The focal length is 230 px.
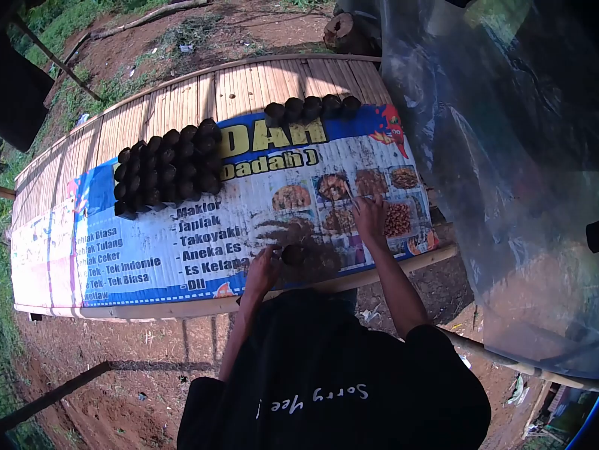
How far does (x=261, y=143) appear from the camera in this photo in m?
0.686

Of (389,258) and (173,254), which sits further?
(173,254)

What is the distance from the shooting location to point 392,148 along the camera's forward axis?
72.9 cm

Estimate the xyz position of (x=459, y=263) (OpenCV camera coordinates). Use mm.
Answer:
(1321, 309, 1536)

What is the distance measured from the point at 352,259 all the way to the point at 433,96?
0.753 m

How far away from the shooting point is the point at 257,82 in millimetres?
721

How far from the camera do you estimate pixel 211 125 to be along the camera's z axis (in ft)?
2.045

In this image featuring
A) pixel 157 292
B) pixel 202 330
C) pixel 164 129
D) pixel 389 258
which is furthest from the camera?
pixel 202 330

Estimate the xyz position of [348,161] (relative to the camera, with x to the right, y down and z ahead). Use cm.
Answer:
(15.6, -20.2, 70.5)

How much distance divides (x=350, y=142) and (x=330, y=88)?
23.9 cm

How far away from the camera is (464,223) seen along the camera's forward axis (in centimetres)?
84.5

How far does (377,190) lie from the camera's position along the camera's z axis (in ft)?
2.318

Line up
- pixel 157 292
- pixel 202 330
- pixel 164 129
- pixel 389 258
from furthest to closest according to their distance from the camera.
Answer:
pixel 202 330
pixel 164 129
pixel 157 292
pixel 389 258

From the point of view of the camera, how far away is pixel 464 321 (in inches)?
60.19

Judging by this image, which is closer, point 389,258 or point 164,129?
point 389,258

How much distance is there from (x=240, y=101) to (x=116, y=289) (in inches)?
31.66

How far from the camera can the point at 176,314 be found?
0.615 meters

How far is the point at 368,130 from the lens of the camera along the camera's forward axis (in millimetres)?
724

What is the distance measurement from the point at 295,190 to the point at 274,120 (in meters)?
0.241

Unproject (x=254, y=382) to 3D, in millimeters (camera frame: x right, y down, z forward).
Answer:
(-63, 227, 270)

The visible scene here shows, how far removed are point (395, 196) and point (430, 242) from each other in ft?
0.666

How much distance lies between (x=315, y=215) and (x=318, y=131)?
11.03 inches
